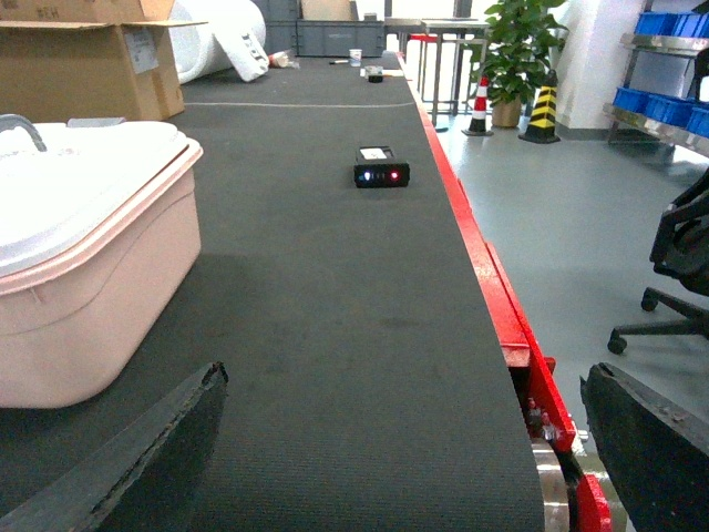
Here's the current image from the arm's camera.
How far away from the viewer does the surface at <228, 181> sit?
85.2 centimeters

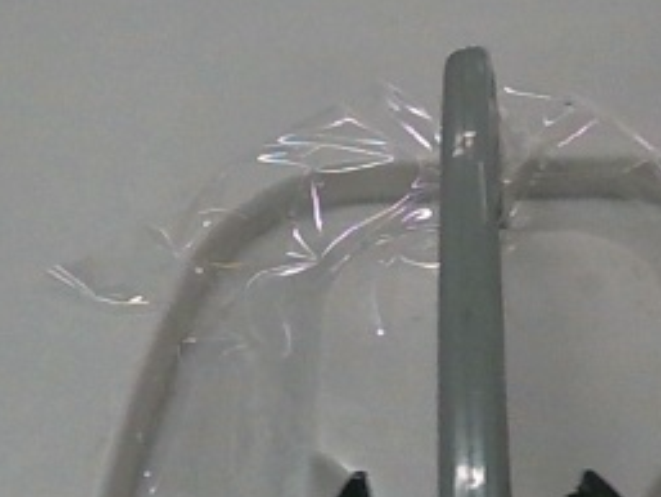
How far away from the viewer does the surface at <232, 281> sit?
14.5 centimeters

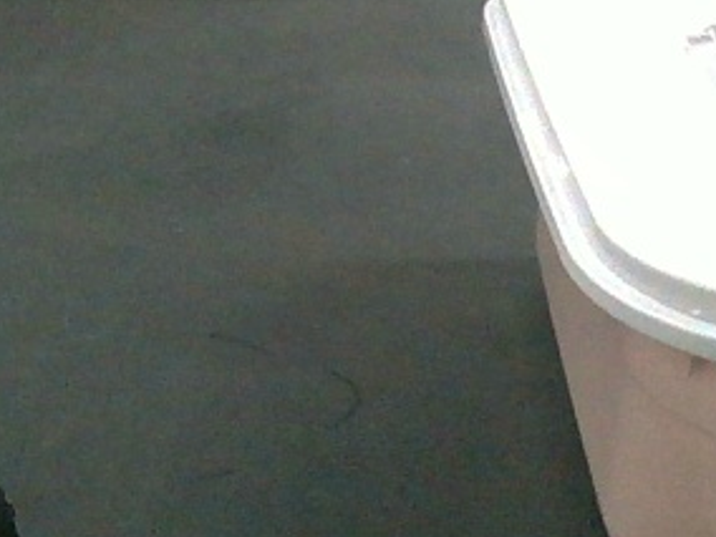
How far away from the viewer does the surface at <634, 26> sit?
44.6 centimeters

